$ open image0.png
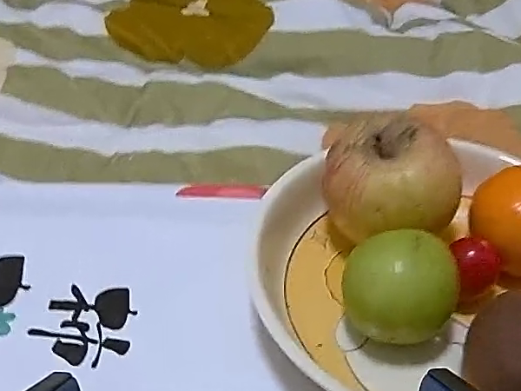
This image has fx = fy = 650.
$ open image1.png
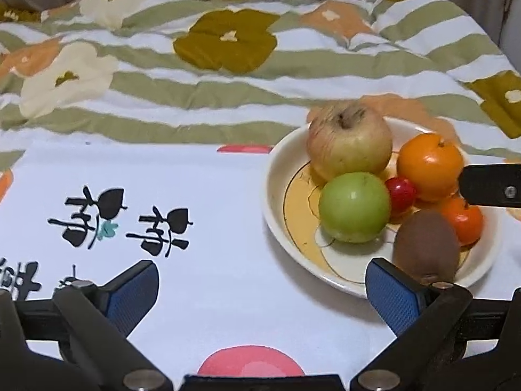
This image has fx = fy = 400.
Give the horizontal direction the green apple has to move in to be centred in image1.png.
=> Left.
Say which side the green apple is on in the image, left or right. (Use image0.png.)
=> Right.
